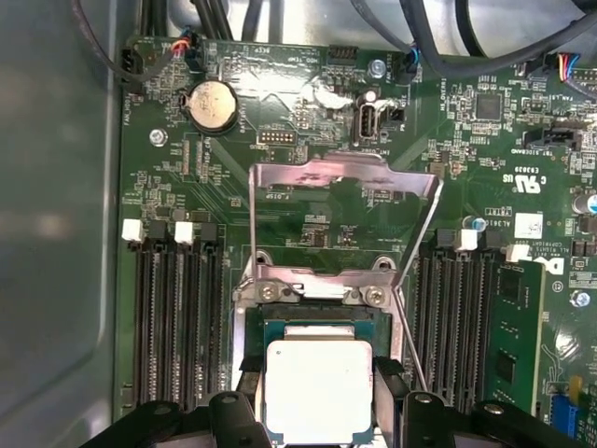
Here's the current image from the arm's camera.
If a wiper moved rightward across the whole photo, which would it pass later, the cpu or the coin battery at (212, 104)?
Answer:
The cpu.
If this photo were printed on thin paper and held up to a light, would the coin battery at (212, 104) look to the left or right of the cpu when seen from the front?
Answer:
Left.
After applying np.flipud to the image, which would appear higher, the cpu or the coin battery at (212, 104)?
Answer:
The cpu.
